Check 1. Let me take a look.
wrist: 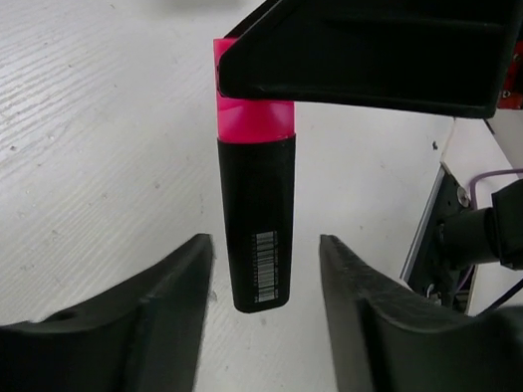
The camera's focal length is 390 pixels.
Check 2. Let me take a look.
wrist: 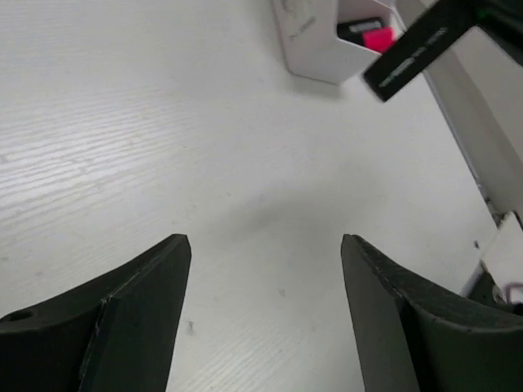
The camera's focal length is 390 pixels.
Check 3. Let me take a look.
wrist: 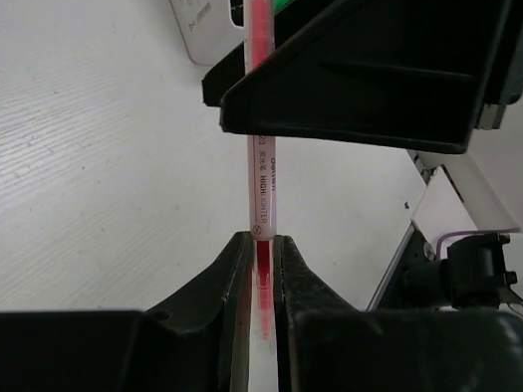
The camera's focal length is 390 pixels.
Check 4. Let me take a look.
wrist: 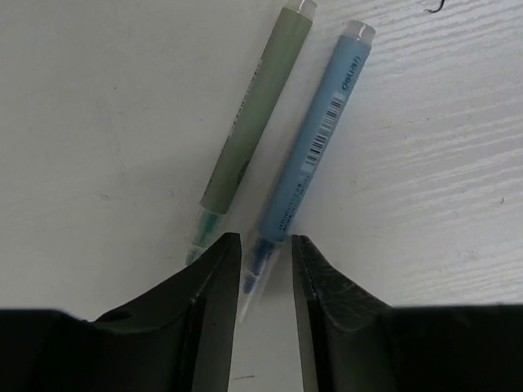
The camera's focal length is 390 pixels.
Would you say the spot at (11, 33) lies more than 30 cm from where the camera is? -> no
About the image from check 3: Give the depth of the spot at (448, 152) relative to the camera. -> 12.4 cm
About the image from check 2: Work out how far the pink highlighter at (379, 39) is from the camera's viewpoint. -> 41.4 cm
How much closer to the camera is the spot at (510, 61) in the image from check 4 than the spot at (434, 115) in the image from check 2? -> 50.4 cm
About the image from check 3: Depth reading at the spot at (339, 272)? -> 46.3 cm
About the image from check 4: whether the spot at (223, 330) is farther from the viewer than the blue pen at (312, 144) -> no
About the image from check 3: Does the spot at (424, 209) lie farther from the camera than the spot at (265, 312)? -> yes
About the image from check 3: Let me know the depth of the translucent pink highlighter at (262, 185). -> 14.0 cm
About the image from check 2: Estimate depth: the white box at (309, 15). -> 39.8 cm
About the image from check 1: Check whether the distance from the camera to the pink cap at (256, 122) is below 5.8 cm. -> no
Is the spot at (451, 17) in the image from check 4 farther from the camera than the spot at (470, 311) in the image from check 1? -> no
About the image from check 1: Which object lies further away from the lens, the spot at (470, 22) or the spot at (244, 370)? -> the spot at (244, 370)
